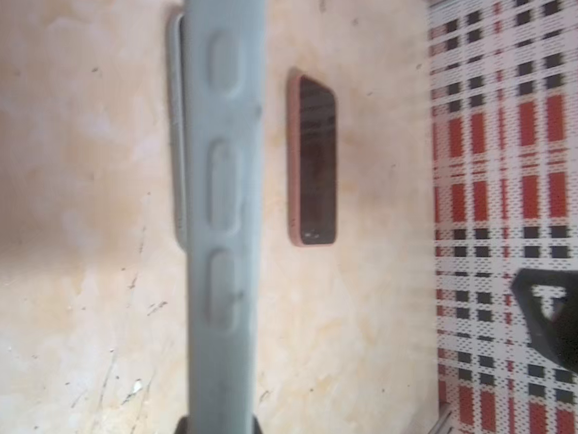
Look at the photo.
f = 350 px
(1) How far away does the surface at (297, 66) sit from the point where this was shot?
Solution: approximately 35.0 centimetres
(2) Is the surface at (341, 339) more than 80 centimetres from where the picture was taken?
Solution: nope
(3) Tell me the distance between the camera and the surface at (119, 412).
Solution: approximately 17.9 centimetres
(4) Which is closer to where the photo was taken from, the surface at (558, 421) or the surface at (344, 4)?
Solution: the surface at (344, 4)
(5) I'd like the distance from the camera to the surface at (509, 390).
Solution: approximately 69.4 centimetres
